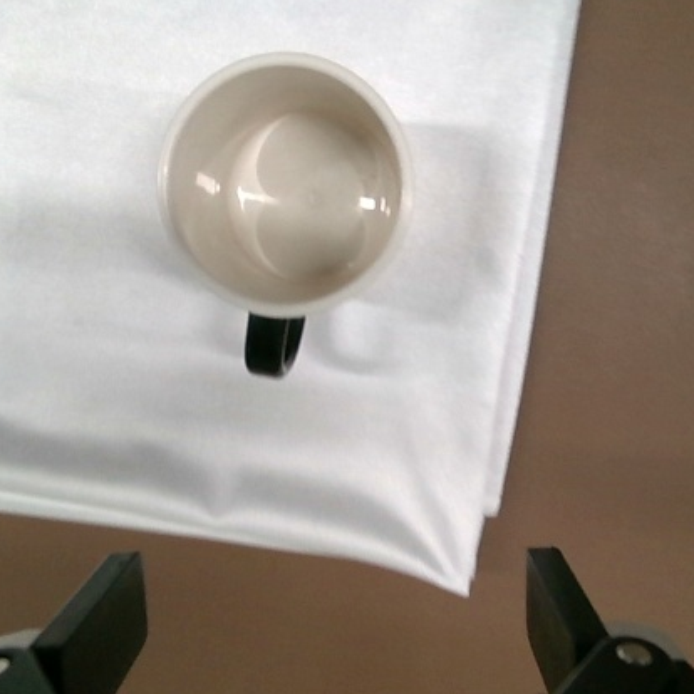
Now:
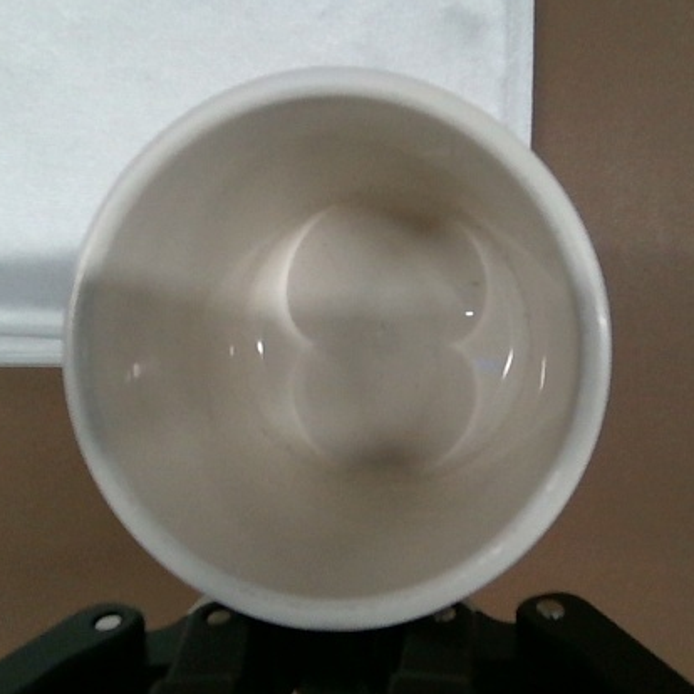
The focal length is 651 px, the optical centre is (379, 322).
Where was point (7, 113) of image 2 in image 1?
[74, 309]
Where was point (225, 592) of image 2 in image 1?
moved
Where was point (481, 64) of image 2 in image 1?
[488, 321]
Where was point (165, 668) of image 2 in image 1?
on the gripper
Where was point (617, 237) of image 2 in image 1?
[586, 473]
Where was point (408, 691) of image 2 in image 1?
on the gripper
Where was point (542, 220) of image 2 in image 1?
moved
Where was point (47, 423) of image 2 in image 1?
[85, 564]
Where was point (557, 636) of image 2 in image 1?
on the gripper
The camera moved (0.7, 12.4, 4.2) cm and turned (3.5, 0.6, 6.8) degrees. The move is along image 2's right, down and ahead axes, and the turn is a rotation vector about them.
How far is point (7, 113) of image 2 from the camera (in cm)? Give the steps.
Same point in image 1: (74, 309)
Lens distortion: small
Without the rotation = (74, 309) rotated by (-3.5, -0.6, -6.8) degrees = (68, 386)
Disparity in y = 386 - 113 = 273 px
Pixels from centre = 386 - 322 = 64 px
Depth = (focal length * move down - pixels from centre * move ahead) / disparity = (651 * 12.4 - 64 * 4.2) / 273 = (8072.4 - 268.8) / 273 = 7803.6 / 273 = 28.6 cm
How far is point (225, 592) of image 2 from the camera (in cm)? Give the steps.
Same point in image 1: it moved, so can't triangulate
Estimated depth: about 10.6 cm
